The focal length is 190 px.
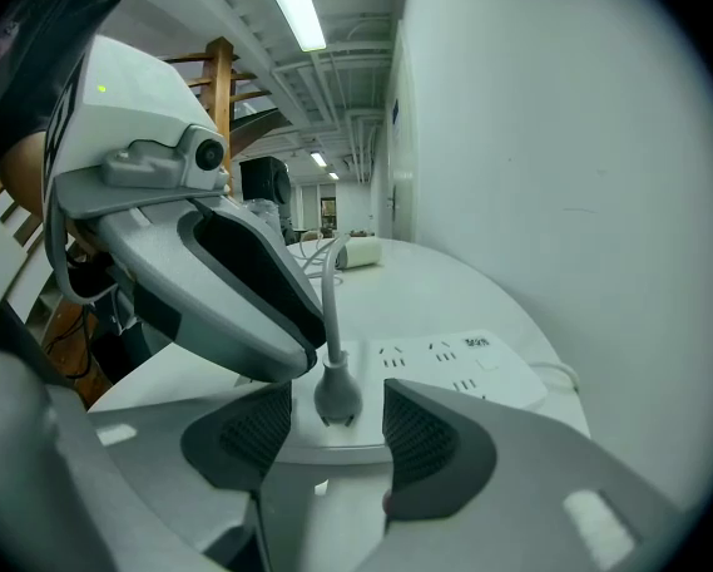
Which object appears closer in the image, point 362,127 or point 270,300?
point 270,300

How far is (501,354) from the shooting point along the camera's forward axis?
134mm

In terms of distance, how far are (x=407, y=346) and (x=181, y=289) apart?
6.21 inches

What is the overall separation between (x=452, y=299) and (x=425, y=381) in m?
0.209

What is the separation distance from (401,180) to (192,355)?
150.8cm

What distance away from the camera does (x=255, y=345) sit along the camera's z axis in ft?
0.241

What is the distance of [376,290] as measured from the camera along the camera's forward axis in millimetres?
331

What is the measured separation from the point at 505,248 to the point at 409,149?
0.986 metres

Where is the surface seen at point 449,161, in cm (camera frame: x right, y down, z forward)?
(30.5, -40.0, 52.8)

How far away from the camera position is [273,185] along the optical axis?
2.069 meters

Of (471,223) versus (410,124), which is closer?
(471,223)

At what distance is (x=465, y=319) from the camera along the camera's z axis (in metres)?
0.237

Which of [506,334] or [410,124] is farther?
[410,124]

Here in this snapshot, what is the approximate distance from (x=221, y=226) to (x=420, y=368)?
171 millimetres

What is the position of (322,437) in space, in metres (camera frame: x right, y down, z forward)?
(-0.017, 0.084, 0.087)

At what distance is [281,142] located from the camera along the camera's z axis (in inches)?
114.35

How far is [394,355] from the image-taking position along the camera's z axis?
0.480 ft

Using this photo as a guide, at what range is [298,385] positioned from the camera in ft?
0.390

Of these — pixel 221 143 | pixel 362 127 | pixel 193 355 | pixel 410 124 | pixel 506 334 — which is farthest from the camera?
pixel 362 127

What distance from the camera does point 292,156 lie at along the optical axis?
3.429 meters

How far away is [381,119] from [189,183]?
2872mm

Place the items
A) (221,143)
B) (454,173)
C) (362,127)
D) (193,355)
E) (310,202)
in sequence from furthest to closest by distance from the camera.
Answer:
(310,202), (362,127), (454,173), (193,355), (221,143)

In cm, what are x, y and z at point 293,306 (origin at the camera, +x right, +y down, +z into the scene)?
(-3.9, 1.3, 11.3)
